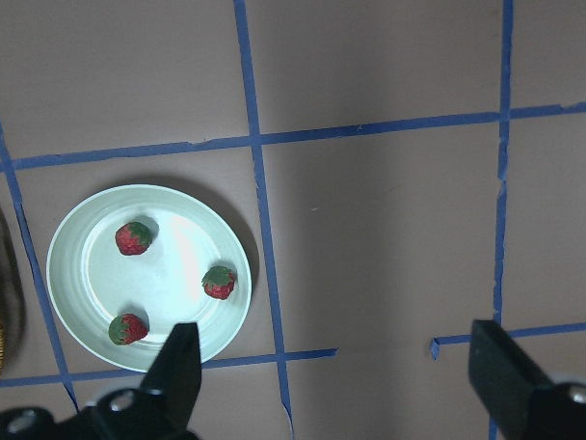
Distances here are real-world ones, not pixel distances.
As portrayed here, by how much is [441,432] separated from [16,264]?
1.640ft

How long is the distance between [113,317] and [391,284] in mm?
289

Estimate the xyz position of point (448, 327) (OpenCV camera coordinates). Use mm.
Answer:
(168, 116, 484)

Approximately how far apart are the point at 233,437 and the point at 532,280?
37.5 centimetres

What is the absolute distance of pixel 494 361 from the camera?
12.5 centimetres

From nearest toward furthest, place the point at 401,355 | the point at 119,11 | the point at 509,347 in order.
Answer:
the point at 509,347 < the point at 119,11 < the point at 401,355

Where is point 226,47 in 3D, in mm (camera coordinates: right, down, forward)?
(-58, -153, 402)

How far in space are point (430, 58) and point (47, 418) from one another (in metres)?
0.404

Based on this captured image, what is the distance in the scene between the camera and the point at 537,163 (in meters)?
0.436

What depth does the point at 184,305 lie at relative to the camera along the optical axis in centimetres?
46.5

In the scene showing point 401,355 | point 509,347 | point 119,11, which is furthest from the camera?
point 401,355

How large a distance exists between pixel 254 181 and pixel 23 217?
0.748 feet

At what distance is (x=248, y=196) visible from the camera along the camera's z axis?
0.440m

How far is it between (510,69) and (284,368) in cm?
37.5

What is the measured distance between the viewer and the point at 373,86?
1.354ft

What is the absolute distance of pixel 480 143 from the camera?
0.429 meters

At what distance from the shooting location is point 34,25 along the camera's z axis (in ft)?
1.295

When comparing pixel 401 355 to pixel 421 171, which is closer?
pixel 421 171

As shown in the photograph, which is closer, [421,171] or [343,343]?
[421,171]

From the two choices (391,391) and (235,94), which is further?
(391,391)

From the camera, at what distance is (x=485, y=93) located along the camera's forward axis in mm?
416

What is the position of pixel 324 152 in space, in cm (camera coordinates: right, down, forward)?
(3.0, -6.4, 42.9)

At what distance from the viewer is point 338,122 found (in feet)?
1.382
